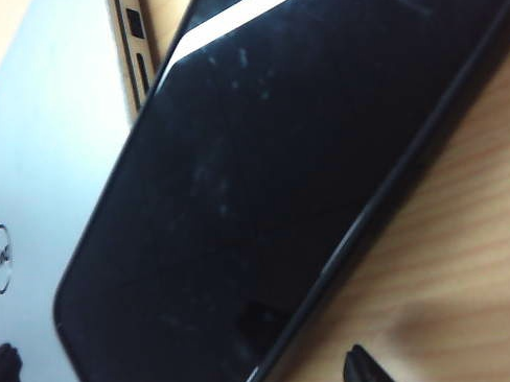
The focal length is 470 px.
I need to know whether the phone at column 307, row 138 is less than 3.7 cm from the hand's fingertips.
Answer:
no
